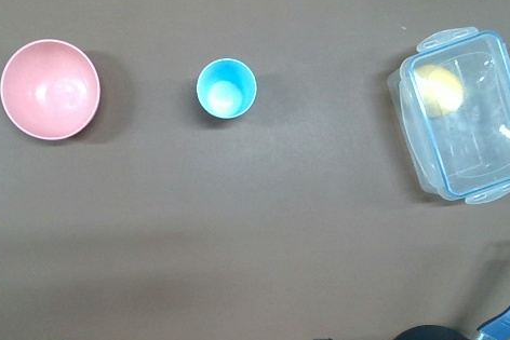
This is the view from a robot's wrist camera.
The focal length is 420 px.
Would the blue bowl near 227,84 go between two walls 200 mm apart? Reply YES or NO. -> YES.
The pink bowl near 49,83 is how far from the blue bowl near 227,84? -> Roughly 256 mm in a straight line.
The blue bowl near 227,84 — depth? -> 603 mm or so.
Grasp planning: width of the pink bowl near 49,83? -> 131 mm or so.
